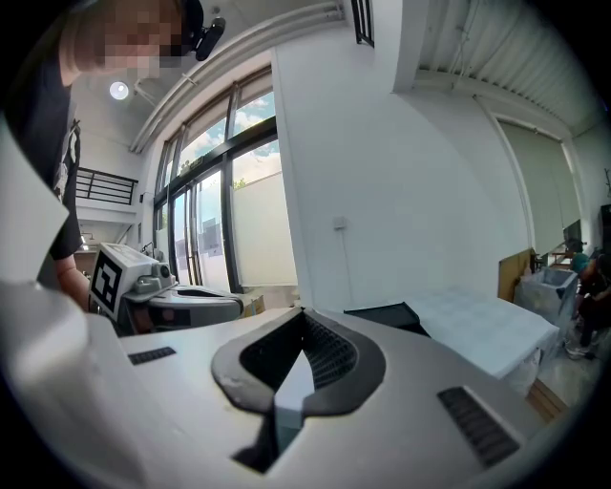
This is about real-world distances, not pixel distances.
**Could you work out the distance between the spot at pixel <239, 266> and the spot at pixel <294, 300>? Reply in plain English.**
approx 2.6 feet

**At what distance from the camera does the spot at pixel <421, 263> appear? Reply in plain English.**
Estimated at 2.8 feet.

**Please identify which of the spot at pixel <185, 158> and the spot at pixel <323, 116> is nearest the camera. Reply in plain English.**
The spot at pixel <323, 116>, I think.

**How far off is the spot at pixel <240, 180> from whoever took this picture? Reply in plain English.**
About 5.5 feet from the camera.

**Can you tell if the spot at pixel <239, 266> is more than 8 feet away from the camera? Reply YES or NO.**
NO

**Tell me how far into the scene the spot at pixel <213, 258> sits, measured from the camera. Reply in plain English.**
The spot at pixel <213, 258> sits about 5.7 feet away.

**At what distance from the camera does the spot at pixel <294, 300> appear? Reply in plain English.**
Somewhere near 4.7 feet.

